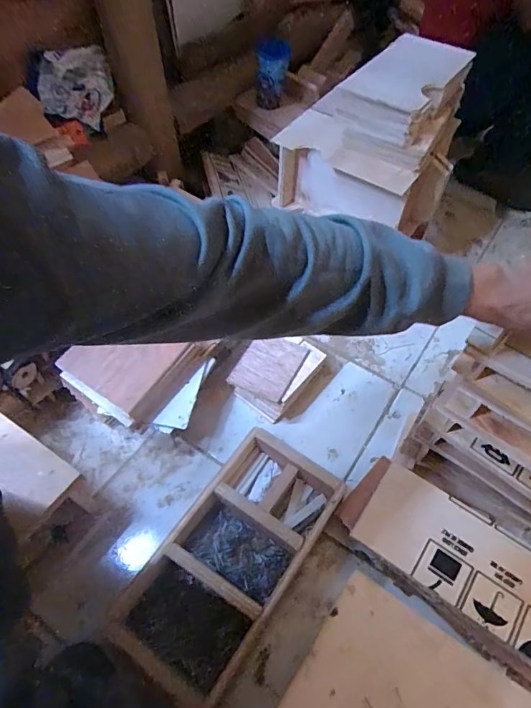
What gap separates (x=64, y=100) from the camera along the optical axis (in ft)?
2.410

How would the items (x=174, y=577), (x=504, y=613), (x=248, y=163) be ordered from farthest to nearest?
(x=248, y=163)
(x=174, y=577)
(x=504, y=613)

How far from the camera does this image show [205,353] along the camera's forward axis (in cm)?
68.1

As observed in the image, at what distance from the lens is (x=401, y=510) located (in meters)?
0.558

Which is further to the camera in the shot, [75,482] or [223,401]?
[223,401]

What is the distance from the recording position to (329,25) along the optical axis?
1.152 metres

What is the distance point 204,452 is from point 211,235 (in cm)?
47.5

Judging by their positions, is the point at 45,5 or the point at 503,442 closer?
the point at 503,442

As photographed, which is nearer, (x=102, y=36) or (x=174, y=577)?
(x=174, y=577)

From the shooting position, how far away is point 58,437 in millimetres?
703

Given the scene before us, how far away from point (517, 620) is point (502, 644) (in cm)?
3.3

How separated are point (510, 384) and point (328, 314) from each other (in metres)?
0.276

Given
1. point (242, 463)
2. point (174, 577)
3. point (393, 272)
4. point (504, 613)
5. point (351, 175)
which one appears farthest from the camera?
point (351, 175)

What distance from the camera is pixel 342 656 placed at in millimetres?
425

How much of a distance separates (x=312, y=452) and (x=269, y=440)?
94mm

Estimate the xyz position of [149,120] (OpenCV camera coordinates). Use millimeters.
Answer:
(-258, -518, 1030)

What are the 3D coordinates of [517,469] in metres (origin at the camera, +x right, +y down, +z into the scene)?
(0.321, 0.150, 0.530)

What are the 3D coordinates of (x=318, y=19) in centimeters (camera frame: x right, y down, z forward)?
(13.4, -81.7, 112.4)

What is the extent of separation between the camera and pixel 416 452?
2.112 ft

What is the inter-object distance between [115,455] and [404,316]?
20.48 inches

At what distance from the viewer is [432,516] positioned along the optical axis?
21.60 inches

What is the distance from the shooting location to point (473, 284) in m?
0.369

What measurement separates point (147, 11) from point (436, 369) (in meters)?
0.744
